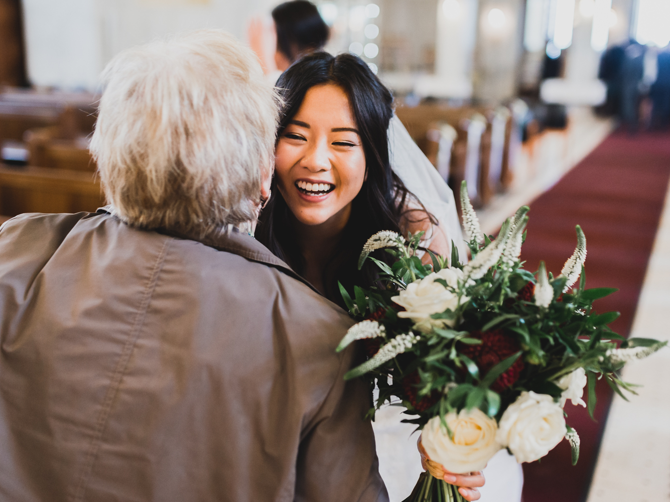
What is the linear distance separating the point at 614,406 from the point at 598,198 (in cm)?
543

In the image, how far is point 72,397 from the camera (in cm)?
100

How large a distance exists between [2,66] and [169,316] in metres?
14.2

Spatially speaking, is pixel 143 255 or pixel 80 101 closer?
pixel 143 255

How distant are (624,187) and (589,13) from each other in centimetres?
1075

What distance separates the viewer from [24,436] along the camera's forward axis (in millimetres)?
1028

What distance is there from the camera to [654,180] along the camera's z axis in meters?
9.45

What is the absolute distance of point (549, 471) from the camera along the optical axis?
106 inches

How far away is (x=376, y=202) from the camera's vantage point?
1.95 m

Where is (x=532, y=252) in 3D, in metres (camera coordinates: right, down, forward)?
(1.74, 0.01, 5.57)

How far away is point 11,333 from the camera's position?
1.02 meters

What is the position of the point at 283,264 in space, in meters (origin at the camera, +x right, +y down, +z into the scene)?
(-0.09, 0.02, 1.12)

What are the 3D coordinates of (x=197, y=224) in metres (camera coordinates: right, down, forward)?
(-0.24, -0.05, 1.09)

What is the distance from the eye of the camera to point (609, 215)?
7238 mm

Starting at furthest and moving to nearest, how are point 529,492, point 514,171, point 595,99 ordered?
point 595,99, point 514,171, point 529,492

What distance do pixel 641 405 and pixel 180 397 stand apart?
9.70 ft

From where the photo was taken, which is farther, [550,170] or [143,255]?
[550,170]

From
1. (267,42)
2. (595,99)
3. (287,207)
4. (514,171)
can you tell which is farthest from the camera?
(595,99)

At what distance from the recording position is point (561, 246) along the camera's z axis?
229 inches

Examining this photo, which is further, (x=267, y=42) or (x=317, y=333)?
(x=267, y=42)

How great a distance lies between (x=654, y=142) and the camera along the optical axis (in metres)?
13.8

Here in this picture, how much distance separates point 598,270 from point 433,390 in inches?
188

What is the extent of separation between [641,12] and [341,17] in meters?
9.50
